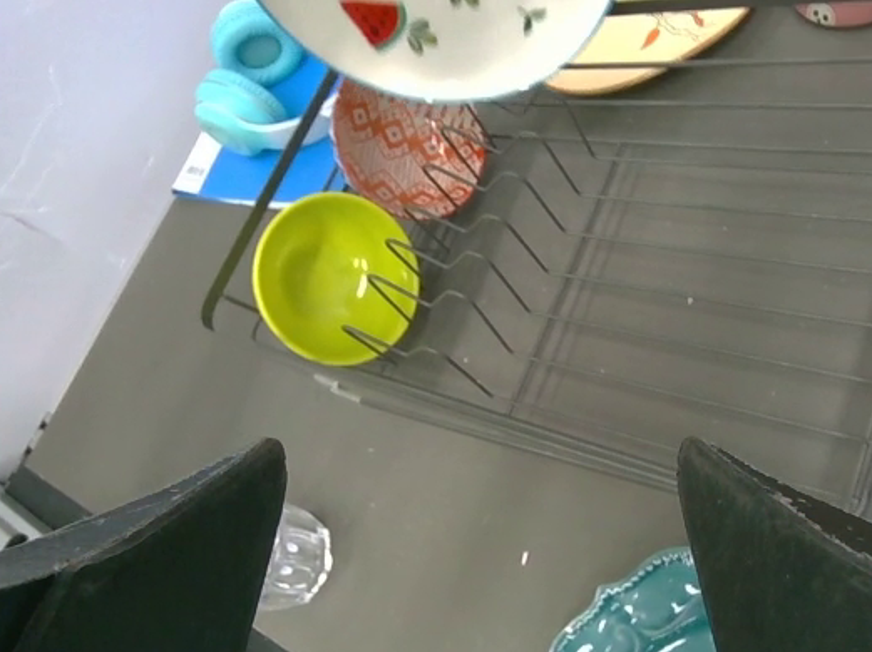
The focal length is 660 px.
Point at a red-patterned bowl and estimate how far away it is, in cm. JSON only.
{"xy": [387, 136], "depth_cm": 46.0}
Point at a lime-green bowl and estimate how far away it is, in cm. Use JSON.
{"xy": [320, 248], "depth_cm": 43.6}
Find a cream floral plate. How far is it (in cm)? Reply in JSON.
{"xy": [633, 39], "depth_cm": 49.5}
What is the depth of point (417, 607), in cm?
40.5
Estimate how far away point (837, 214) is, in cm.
38.1
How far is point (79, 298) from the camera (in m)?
0.737
